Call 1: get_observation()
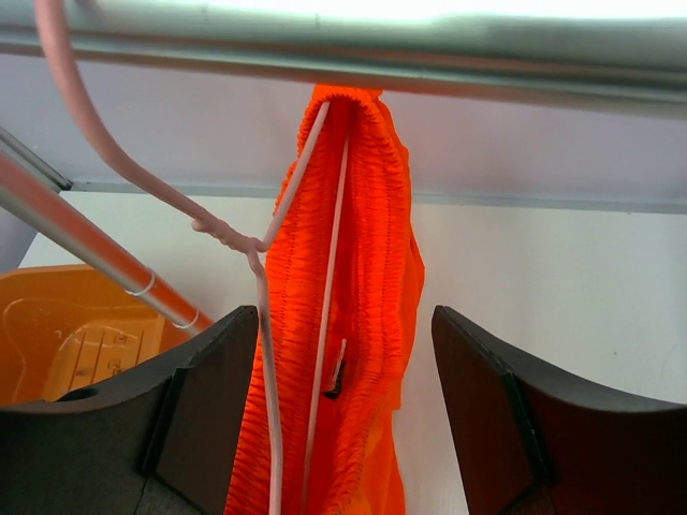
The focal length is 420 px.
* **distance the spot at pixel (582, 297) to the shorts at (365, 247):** 40.4cm.
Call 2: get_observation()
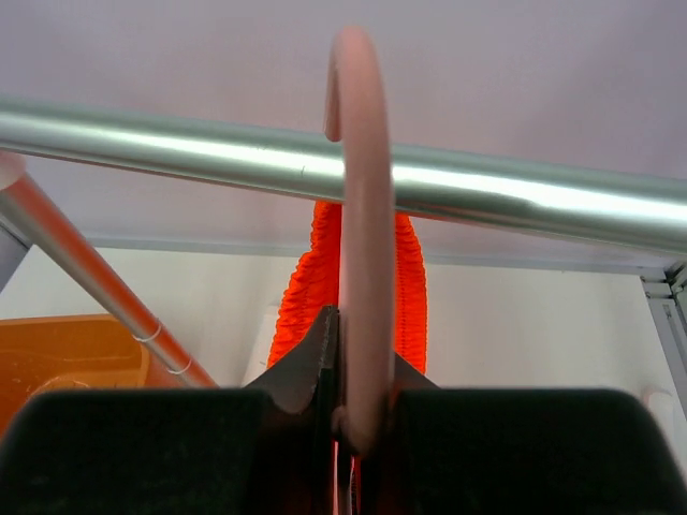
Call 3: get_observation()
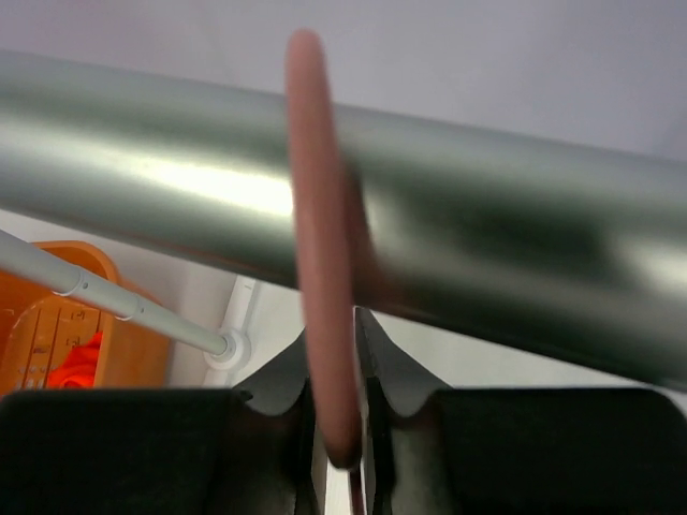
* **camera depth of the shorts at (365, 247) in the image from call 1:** 28.9cm.
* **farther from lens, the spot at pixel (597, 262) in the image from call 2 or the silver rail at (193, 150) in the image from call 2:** The spot at pixel (597, 262) in the image from call 2.
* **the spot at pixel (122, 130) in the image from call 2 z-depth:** 13.2cm.
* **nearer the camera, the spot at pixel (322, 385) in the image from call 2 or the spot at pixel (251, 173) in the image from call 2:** The spot at pixel (322, 385) in the image from call 2.
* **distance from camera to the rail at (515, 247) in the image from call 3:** 7.4cm.
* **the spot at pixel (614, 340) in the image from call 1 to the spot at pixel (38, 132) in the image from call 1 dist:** 92.6cm.
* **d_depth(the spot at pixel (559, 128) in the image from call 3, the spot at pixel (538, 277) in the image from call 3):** 45.8cm.
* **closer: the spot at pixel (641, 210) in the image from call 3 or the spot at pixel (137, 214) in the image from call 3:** The spot at pixel (641, 210) in the image from call 3.
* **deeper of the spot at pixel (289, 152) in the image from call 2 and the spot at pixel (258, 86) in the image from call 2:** The spot at pixel (258, 86) in the image from call 2.
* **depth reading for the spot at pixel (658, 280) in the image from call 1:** 54.9cm.
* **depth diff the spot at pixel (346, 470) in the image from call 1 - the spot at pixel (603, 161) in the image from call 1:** -32.8cm.
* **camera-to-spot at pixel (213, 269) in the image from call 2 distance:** 74.5cm.
